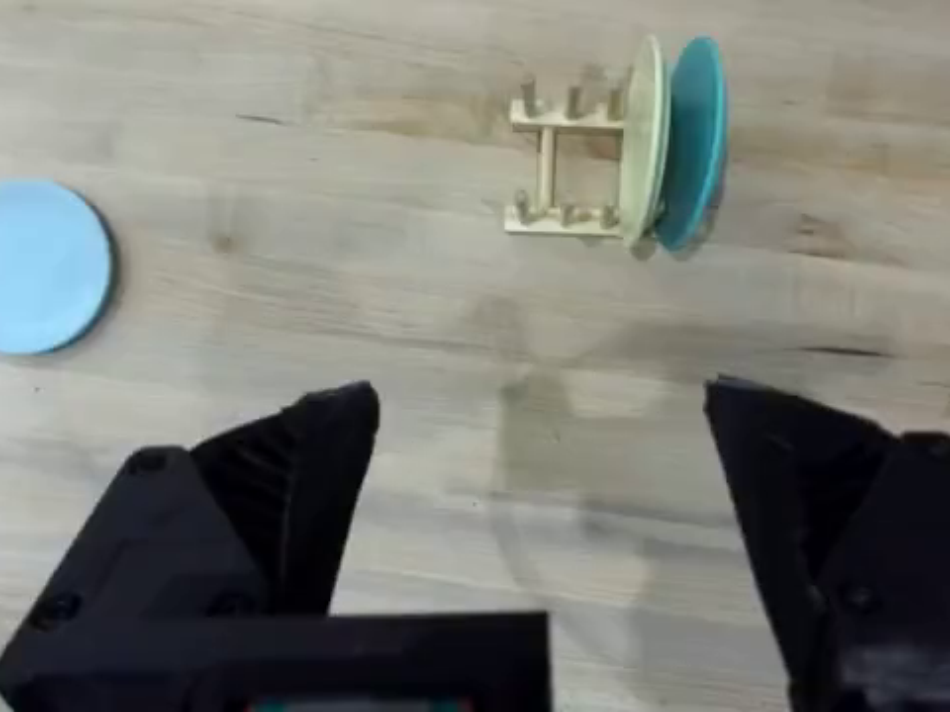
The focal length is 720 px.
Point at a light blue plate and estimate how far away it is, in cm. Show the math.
Location: (24, 258)
Edges: (25, 180), (25, 353)
Size in the image = 353 - 180 = 173 px
Actual size ≈ 11.3 cm
Distance from the camera = focal length × actual size / size in the image = 720 × 11.3 / 173 = 47.0 cm
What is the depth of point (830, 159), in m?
0.462
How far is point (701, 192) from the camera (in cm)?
36.0
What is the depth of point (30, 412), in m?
0.474
